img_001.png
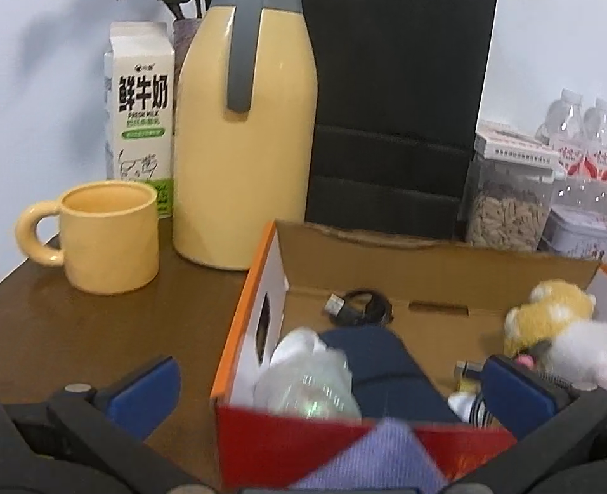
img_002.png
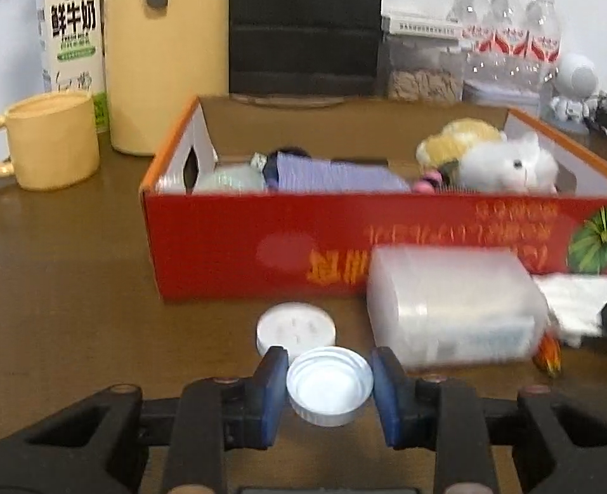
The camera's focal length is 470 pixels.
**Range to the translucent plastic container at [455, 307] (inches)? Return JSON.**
{"value_in": 8.4}

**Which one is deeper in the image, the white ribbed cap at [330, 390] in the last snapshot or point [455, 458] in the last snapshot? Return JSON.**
{"value": "white ribbed cap at [330, 390] in the last snapshot"}

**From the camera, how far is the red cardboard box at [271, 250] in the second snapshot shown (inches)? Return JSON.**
{"value_in": 10.0}

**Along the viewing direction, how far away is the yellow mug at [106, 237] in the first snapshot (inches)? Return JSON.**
{"value_in": 14.8}

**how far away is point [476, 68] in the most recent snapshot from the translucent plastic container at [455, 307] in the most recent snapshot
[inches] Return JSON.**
{"value_in": 22.0}

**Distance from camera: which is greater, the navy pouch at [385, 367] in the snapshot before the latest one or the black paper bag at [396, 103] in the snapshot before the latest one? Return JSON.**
{"value": "black paper bag"}

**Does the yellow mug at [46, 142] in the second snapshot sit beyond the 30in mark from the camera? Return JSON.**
{"value": false}

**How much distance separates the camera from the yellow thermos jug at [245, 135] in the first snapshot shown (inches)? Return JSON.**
{"value_in": 16.0}

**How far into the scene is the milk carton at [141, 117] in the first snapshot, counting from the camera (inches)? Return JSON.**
{"value_in": 19.6}

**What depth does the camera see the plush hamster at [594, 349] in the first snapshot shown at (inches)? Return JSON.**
{"value_in": 10.9}

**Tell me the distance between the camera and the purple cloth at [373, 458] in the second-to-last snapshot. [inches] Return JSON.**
{"value_in": 7.4}

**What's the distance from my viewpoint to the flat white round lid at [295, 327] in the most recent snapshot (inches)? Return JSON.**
{"value_in": 9.5}

